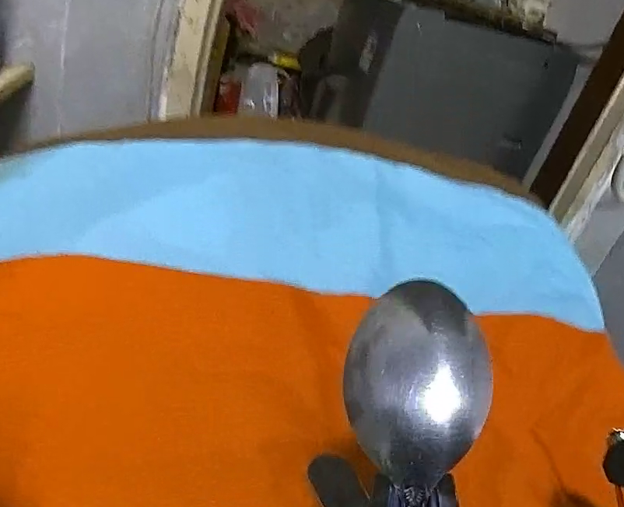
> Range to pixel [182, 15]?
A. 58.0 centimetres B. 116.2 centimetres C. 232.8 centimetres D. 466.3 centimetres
A. 58.0 centimetres
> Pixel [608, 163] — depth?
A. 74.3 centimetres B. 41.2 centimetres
A. 74.3 centimetres
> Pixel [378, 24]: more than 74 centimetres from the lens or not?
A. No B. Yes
B. Yes
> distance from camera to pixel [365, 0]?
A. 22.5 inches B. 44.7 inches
B. 44.7 inches
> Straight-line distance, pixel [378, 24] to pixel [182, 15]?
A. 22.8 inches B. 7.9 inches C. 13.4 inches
A. 22.8 inches
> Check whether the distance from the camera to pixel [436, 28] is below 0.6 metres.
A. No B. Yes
A. No
